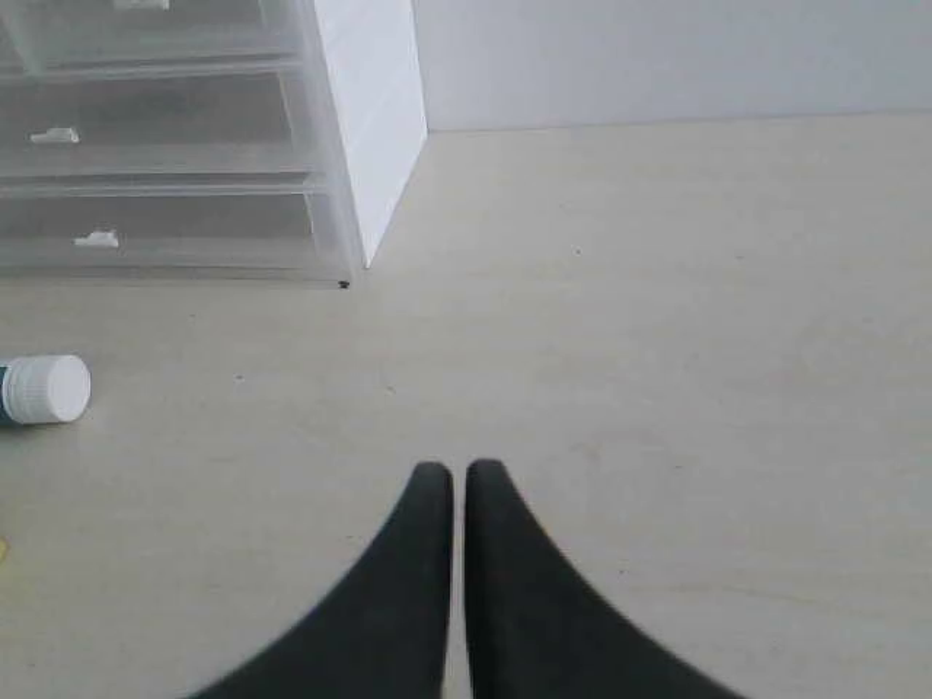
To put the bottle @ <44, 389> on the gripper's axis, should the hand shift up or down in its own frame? down
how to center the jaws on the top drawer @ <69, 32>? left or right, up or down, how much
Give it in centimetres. 21.9 centimetres to the left / 8.0 centimetres up
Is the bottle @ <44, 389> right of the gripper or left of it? left
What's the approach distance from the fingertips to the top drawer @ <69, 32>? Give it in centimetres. 34.4 centimetres
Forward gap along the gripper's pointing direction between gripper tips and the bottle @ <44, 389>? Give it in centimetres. 23.7 centimetres
